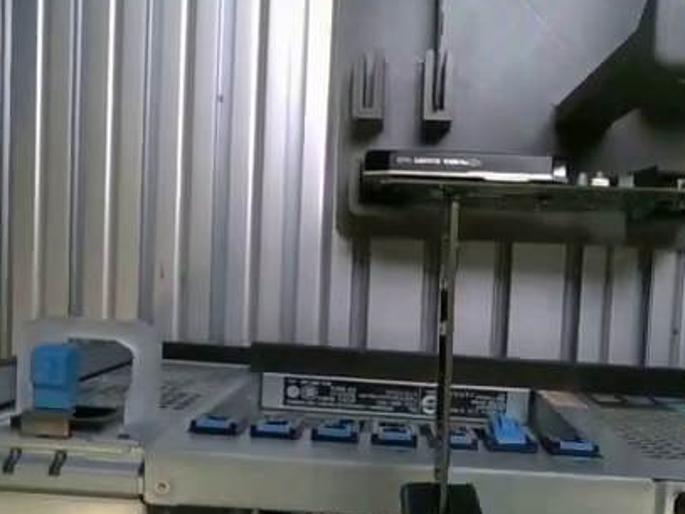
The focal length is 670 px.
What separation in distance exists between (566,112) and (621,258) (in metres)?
0.09

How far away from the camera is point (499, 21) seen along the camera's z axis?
1.180 feet

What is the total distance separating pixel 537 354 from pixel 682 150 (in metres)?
0.14

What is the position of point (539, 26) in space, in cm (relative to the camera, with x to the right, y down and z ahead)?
(10.6, -12.3, 35.8)

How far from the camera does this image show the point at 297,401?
0.35 metres

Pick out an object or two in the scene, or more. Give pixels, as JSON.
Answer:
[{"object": "ram", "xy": [446, 339]}]

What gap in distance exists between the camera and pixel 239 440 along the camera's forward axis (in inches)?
8.49

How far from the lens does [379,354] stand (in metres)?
0.35

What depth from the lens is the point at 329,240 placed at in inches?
14.64

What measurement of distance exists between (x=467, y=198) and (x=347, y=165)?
79mm

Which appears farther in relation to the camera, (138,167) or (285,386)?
(138,167)

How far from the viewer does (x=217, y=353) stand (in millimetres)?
369

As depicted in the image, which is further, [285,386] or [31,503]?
[285,386]

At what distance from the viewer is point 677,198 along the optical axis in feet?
0.94

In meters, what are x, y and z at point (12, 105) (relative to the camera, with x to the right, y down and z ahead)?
(-0.182, -0.083, 0.383)

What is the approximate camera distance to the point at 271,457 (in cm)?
19.9

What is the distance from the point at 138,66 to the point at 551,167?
0.23 metres
